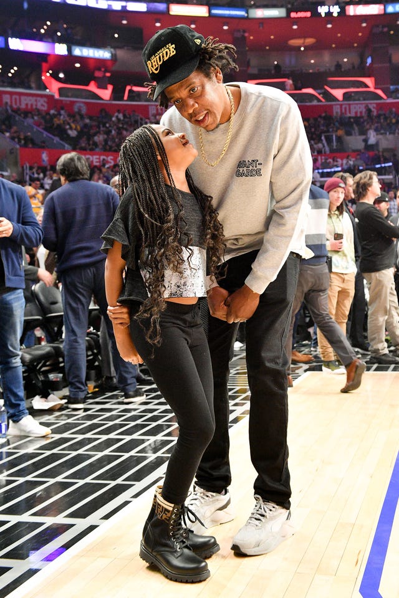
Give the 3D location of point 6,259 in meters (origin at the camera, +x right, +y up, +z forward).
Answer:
(-1.15, 0.24, 3.94)

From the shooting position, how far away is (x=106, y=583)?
1.99 metres

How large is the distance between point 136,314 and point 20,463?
71.8 inches

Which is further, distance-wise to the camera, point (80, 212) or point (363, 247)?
point (363, 247)

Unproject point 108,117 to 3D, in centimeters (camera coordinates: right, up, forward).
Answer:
(-360, 717, 2608)

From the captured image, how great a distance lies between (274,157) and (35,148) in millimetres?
21237

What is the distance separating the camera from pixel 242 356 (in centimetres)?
702

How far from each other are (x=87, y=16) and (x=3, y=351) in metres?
27.6

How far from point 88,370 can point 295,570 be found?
3948 millimetres

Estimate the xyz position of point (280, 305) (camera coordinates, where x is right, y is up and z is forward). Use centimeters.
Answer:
(28, -2, 227)

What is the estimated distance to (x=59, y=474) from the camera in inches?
127

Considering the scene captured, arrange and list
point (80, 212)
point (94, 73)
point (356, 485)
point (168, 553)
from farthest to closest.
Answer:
point (94, 73), point (80, 212), point (356, 485), point (168, 553)

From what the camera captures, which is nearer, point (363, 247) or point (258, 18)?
point (363, 247)

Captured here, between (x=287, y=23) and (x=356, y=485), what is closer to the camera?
(x=356, y=485)

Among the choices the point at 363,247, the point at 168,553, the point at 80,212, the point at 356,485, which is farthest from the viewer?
the point at 363,247

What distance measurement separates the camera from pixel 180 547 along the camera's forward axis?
6.76ft

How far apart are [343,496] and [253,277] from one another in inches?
42.5

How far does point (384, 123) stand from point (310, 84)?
521 centimetres

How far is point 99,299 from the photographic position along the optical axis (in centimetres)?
483

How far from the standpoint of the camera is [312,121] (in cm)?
2700

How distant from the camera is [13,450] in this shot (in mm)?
3717

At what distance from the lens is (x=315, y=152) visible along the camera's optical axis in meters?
25.6

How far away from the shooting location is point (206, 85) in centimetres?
201
